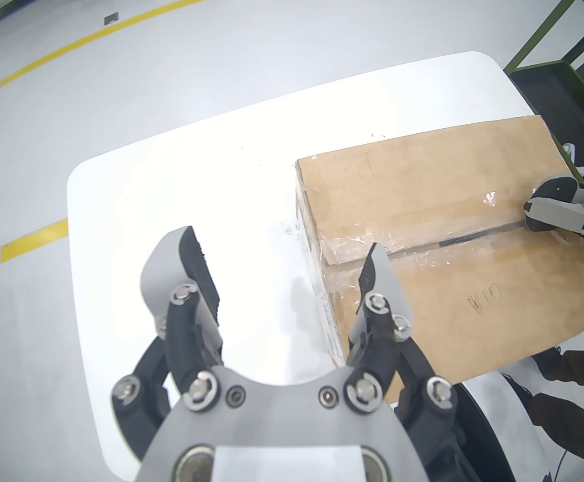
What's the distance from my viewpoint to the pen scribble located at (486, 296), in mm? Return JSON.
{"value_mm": 188}
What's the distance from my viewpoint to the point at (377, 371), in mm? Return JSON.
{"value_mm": 66}
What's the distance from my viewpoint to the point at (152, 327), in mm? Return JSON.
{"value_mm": 351}
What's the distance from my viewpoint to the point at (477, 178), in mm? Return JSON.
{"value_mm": 213}
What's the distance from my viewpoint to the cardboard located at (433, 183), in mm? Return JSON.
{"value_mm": 214}
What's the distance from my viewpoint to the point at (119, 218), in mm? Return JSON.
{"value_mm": 399}
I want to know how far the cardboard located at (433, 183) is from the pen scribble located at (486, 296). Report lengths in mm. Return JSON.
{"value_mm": 117}
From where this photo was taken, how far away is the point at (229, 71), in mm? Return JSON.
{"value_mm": 1214}
